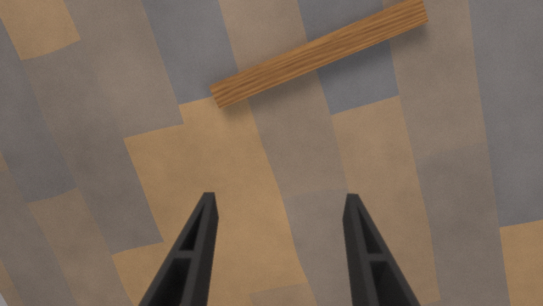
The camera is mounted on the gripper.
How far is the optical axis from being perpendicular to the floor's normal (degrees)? 71
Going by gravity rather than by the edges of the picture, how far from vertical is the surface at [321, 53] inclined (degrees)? 90
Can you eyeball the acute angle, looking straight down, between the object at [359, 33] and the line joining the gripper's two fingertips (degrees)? 23
